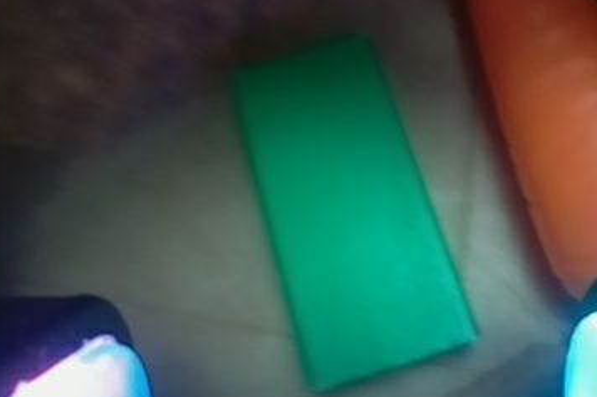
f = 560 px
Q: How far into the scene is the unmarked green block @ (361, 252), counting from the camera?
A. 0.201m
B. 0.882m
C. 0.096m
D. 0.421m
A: C
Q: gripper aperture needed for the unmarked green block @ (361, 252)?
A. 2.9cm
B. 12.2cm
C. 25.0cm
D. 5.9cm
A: A
